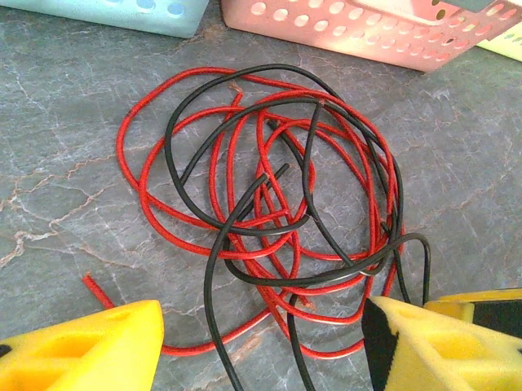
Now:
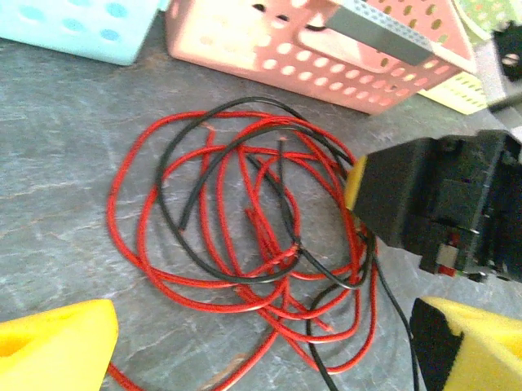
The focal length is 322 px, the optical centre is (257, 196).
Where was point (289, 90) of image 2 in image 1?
[340, 51]
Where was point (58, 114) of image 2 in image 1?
[136, 86]
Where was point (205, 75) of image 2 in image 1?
[259, 42]
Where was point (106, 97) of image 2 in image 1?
[173, 68]
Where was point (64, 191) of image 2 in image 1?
[146, 152]
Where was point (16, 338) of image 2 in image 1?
on the gripper
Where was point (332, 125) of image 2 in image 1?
[384, 84]
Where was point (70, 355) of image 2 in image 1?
on the gripper
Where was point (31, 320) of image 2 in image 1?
on the gripper
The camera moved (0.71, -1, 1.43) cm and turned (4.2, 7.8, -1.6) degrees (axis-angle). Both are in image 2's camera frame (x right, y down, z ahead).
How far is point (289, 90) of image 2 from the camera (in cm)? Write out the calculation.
Same point in image 1: (340, 51)
Lens distortion: small
Corrected for the turn = (340, 51) rotated by (-4.2, -7.8, 1.6) degrees = (296, 83)
Shift in x = 296 - 289 = 7 px, too small to triangulate
Depth by eye ≈ 23.1 cm
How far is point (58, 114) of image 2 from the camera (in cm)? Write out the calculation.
Same point in image 1: (136, 86)
Lens distortion: small
Corrected for the turn = (136, 86) rotated by (-4.2, -7.8, 1.6) degrees = (90, 102)
Shift in x = 90 - 58 = 32 px
Pixels from centre = 90 - 257 = -167 px
Depth = (focal length × move right - pixels from centre × move ahead) / shift = (322 × 0.71 - (-167) × 1.43) / 32 = (228.62 - (-238.81)) / 32 = 467.43 / 32 = 14.6 cm
